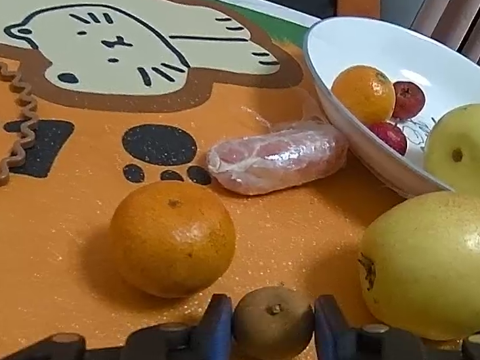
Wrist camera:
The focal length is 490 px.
**Question:** i need the depth for the large yellow pear at pixel <446, 263>
**Answer:** Around 16.5 centimetres.

**Question:** Now determine: the white bowl or the orange at pixel <173, 234>, which is farther from the camera?
**Answer:** The white bowl.

**Question:** What is the direct line distance between the large yellow pear at pixel <446, 263> and the white bowl at pixel <450, 79>?
**Answer:** Around 24.2 centimetres.

**Question:** Before the grasp: does the orange at pixel <173, 234> fit within a 10 centimetres grip aperture?
**Answer:** Yep.

